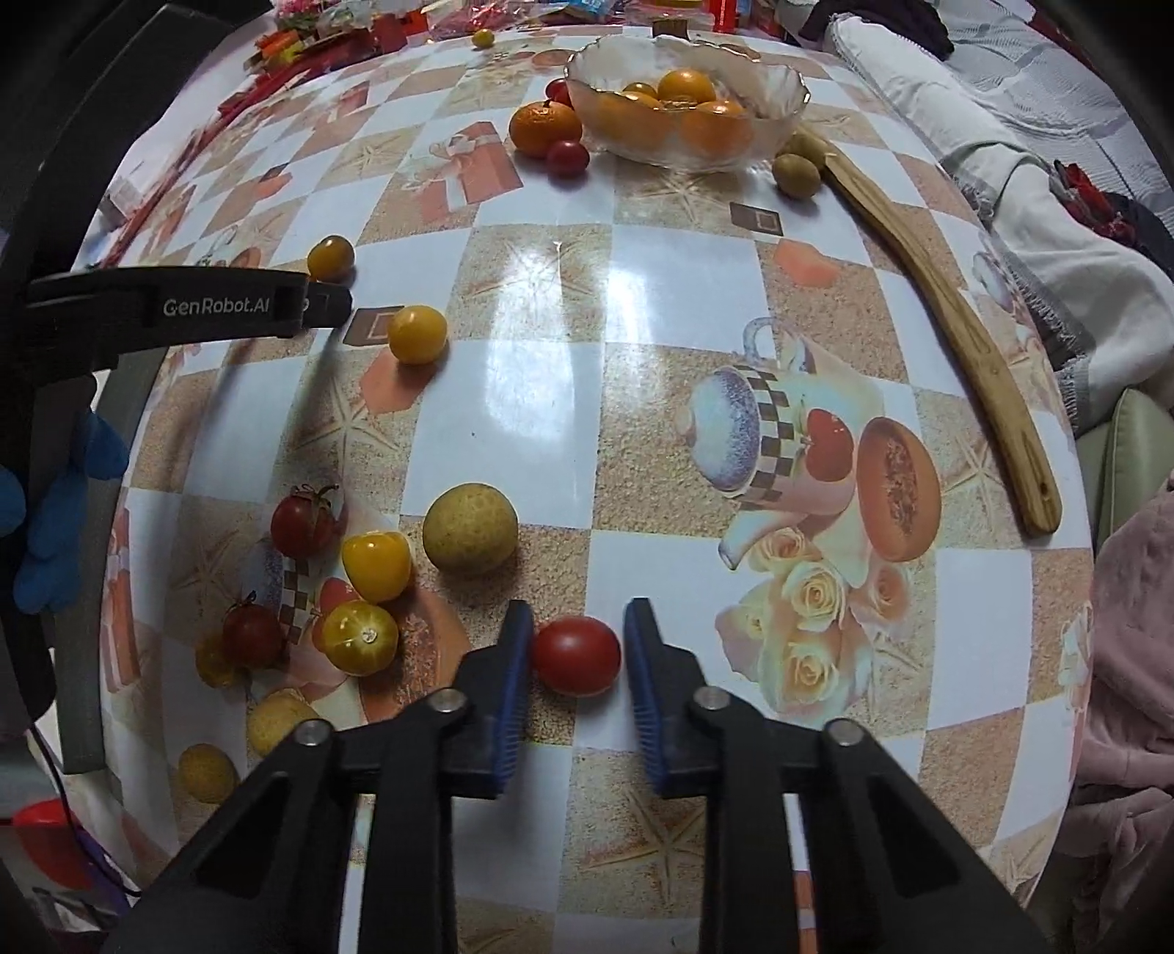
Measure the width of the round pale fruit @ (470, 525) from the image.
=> It measures about 2.6 cm.
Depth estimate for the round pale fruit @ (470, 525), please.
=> Looks like 11.5 cm.
